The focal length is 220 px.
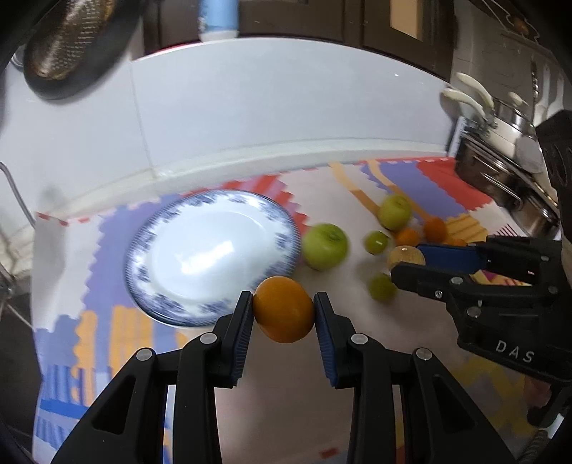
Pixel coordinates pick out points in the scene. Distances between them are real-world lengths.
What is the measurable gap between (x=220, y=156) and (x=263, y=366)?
1.016 ft

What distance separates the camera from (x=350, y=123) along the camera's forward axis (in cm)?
35.7

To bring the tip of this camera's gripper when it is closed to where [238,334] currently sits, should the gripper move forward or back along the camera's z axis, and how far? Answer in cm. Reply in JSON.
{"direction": "back", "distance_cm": 4.7}

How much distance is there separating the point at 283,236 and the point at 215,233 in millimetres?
88

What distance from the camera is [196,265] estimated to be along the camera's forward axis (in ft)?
0.776

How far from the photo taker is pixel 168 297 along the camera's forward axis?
0.653ft

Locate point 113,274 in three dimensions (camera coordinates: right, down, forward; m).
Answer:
(-0.223, 0.042, 0.224)

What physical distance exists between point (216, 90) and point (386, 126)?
0.342 meters

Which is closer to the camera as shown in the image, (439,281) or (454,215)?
(439,281)

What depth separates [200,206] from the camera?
1.005 ft

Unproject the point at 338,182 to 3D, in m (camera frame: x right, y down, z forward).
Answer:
(0.096, -0.106, 0.366)

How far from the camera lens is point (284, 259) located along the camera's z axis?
233 mm

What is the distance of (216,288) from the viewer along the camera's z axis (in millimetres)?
214

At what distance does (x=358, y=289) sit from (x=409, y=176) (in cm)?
32.6

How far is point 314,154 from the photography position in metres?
0.368

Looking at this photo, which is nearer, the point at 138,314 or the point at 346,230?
the point at 138,314

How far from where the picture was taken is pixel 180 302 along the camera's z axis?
0.196m

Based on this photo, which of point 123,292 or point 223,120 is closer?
point 123,292

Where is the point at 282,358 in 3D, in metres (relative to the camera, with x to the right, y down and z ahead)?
(-0.001, 0.099, 0.169)

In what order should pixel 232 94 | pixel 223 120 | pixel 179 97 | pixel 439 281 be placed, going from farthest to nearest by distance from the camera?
1. pixel 223 120
2. pixel 232 94
3. pixel 179 97
4. pixel 439 281

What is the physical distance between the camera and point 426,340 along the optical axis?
0.170 m

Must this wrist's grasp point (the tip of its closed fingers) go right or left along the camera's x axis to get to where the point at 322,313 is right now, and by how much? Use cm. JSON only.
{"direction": "right", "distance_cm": 1.9}

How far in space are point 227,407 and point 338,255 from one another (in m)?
0.172

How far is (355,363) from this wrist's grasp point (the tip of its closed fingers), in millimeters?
68

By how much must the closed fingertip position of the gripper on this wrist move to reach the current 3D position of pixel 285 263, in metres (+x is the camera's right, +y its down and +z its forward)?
(0.002, -0.013, 0.098)

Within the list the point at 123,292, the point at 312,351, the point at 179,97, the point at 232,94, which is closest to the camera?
the point at 312,351

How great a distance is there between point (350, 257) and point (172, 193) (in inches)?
11.45
